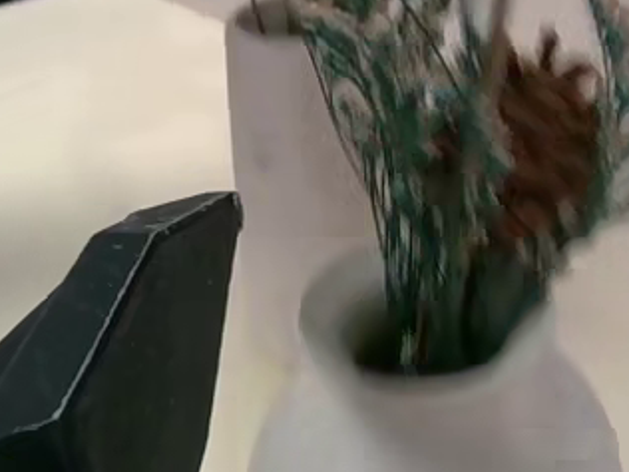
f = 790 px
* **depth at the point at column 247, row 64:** 25.2 centimetres.
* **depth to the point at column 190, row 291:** 8.7 centimetres.
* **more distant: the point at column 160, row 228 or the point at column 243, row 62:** The point at column 243, row 62.
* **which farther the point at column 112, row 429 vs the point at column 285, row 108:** The point at column 285, row 108.
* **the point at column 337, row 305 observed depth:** 15.1 centimetres.
